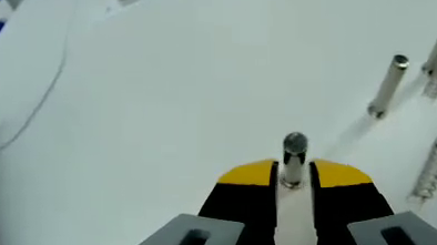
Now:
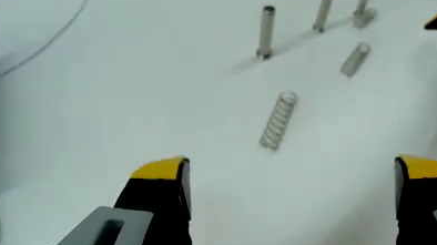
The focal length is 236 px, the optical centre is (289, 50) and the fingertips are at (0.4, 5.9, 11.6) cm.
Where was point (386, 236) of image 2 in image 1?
out of view
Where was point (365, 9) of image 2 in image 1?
out of view
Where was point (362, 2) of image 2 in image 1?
[436, 57]
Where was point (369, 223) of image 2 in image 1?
out of view
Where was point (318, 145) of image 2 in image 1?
out of view
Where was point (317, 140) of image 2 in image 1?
out of view
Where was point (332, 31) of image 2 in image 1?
[398, 111]
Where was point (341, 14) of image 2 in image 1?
[405, 80]
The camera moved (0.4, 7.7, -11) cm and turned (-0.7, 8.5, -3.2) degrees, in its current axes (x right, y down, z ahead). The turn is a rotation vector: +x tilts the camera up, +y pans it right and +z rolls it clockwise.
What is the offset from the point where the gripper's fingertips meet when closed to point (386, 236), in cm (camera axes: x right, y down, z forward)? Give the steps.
Match in image 1: out of view, so can't triangulate
Depth ≈ 12.2 cm
Right of the camera ≈ 7.2 cm
Down from the camera ≈ 13.7 cm
Offset = (right, down, depth) - fingertips = (7.2, 13.7, 12.2) - (0.4, 5.9, 11.6) = (6.8, 7.8, 0.6) cm
Between the fingers? no
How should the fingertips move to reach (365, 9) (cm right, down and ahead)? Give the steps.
Match in image 1: out of view, so can't triangulate
Depth ≈ 33.0 cm
Right of the camera ≈ 11.2 cm
Down from the camera ≈ -6.1 cm
Offset = (right, down, depth) - fingertips = (11.2, -6.1, 33.0) - (0.4, 5.9, 11.6) = (10.8, -12.0, 21.4) cm
Between the fingers? no
